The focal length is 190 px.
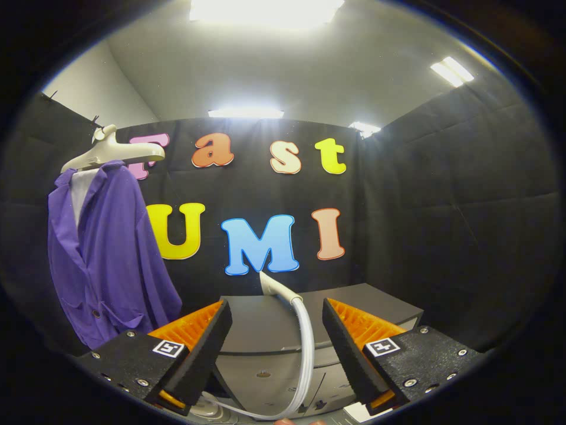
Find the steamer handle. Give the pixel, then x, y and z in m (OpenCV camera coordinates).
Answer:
[276,287], at (-0.017, 0.251, 0.525)

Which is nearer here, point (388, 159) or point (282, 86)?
point (388, 159)

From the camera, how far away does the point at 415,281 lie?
0.674 metres

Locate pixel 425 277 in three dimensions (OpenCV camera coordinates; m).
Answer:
(0.619, 0.310, 0.616)

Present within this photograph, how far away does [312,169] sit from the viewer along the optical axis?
1.052m

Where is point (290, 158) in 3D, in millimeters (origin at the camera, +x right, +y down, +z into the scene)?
(46, -345, 1039)

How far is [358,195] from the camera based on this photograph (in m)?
1.079

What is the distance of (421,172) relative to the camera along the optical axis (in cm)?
70.3

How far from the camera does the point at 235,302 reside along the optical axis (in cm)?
49.6

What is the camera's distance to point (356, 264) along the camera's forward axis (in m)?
0.977

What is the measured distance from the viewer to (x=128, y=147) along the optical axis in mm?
318

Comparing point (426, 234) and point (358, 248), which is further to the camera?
point (358, 248)

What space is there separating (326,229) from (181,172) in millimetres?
829

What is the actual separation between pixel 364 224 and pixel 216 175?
849 millimetres

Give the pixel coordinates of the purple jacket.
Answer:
(105, 260)

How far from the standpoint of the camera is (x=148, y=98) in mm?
2016

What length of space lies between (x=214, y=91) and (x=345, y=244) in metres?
2.967

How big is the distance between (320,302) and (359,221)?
0.682 meters

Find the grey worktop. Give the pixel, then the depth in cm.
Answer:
(365, 301), 46.1 cm

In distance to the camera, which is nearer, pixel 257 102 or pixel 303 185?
pixel 303 185
